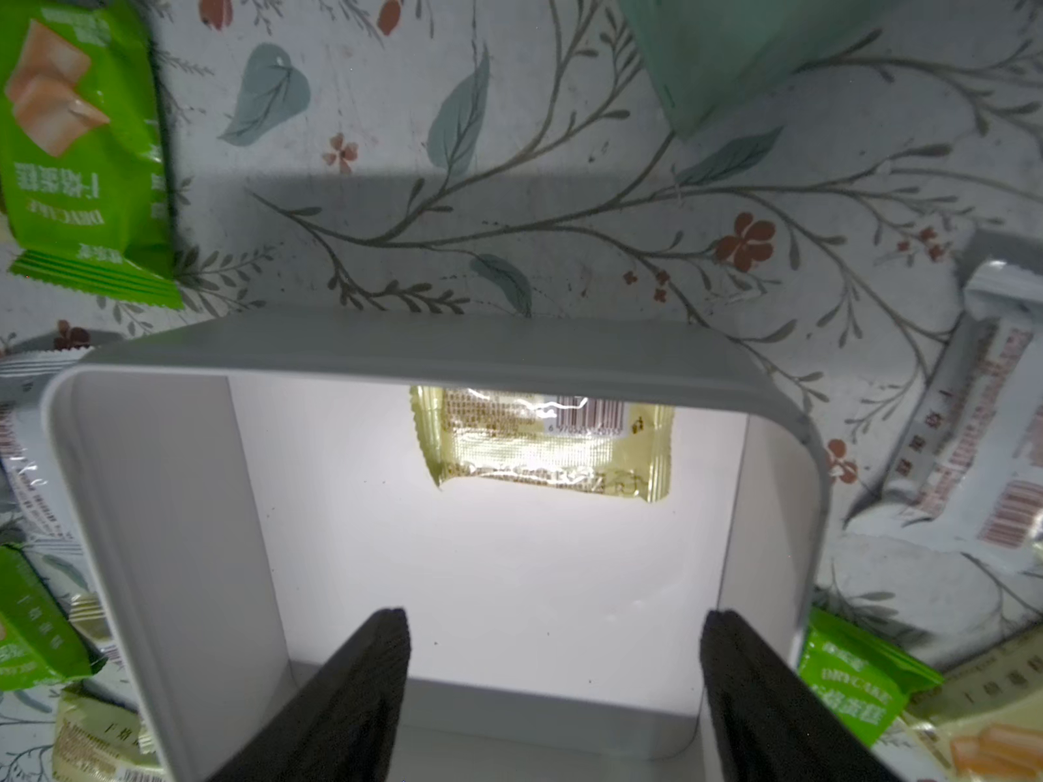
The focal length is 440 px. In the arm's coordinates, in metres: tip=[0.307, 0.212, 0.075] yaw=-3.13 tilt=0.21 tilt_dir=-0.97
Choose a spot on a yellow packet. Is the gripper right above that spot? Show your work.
Yellow packet: pixel (580, 444)
Going straight down, the gripper lands at: (580, 500)
Gap right in the image ~ 0.000 m
Gap up in the image ~ 0.019 m
Image right, in the arm's axes = (cos(yaw), sin(yaw)) = (cos(-3.13), sin(-3.13)) = (-1.000, -0.012)
Image up, in the arm's axes = (-sin(yaw), cos(yaw)) = (0.012, -1.000)
Move = gap right * image right + gap up * image up = 0.000 * (-1.000, -0.012) + 0.019 * (0.012, -1.000) = (0.000, -0.019) m
Goal = tip + move = (0.307, 0.212) + (0.000, -0.019) = (0.307, 0.193) m
Distance to move = sqrt(0.000**2 + (-0.019)**2) = 0.019 m
Lined up (within 0.02 m)? 0.019 < 0.02, so yes
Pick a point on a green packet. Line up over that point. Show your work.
Green packet: pixel (63, 55)
Going straight down, the gripper lands at: (580, 500)
Gap right in the image ~ -0.152 m
Gap up in the image ~ 0.124 m
Image right, in the arm's axes = (cos(yaw), sin(yaw)) = (cos(-3.13), sin(-3.13)) = (-1.000, -0.012)
Image up, in the arm's axes = (-sin(yaw), cos(yaw)) = (0.012, -1.000)
Move = gap right * image right + gap up * image up = -0.152 * (-1.000, -0.012) + 0.124 * (0.012, -1.000) = (0.153, -0.122) m
Goal = tip + move = (0.307, 0.212) + (0.153, -0.122) = (0.460, 0.090) m
Distance to move = sqrt(0.153**2 + (-0.122)**2) = 0.196 m
Lined up before the move (within 0.02 m)? 0.196 >= 0.02, so no
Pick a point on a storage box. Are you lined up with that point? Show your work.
Storage box: pixel (263, 511)
Going straight down, the gripper lands at: (580, 500)
Gap right in the image ~ -0.129 m
Gap up in the image ~ -0.023 m
Image right, in the arm's axes = (cos(yaw), sin(yaw)) = (cos(-3.13), sin(-3.13)) = (-1.000, -0.012)
Image up, in the arm's axes = (-sin(yaw), cos(yaw)) = (0.012, -1.000)
Move = gap right * image right + gap up * image up = -0.129 * (-1.000, -0.012) + (-0.023) * (0.012, -1.000) = (0.129, 0.025) m
Goal = tip + move = (0.307, 0.212) + (0.129, 0.025) = (0.436, 0.237) m
Distance to move = sqrt(0.129**2 + 0.025**2) = 0.131 m
Lined up (within 0.02 m)? 0.131 >= 0.02, so no
